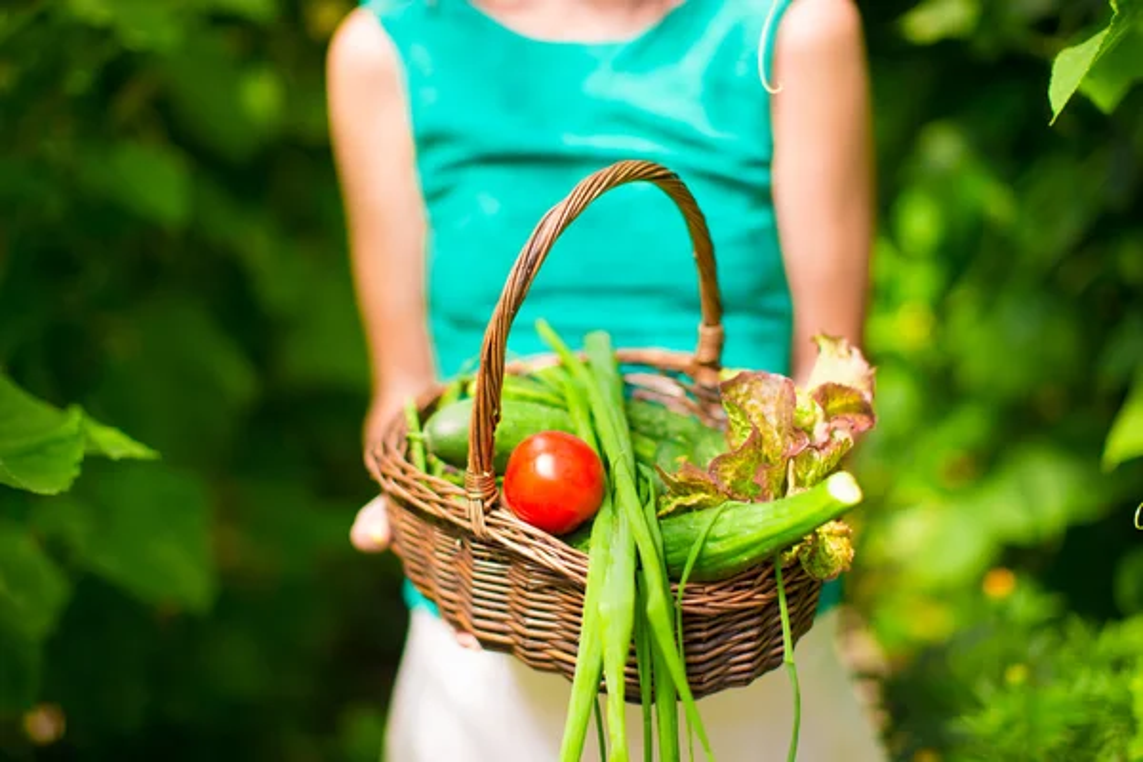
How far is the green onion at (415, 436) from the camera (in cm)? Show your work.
Edge pixels: (408, 403), (422, 471)
Physical span ≈ 5.9 cm
Apparent span = sqrt((422 - 408)^2 + (471 - 403)^2) = 69 px
Focal length ≈ 1260 px
Depth = focal length * physical span / apparent span = 1260 * 5.9 / 69 = 107.7 cm
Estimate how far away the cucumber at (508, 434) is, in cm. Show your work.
Edge pixels: (422, 432), (572, 432)
Physical span ≈ 12.3 cm
Apparent span = 572 - 422 = 150 px
Depth = focal length * physical span / apparent span = 1260 * 12.3 / 150 = 103.3 cm
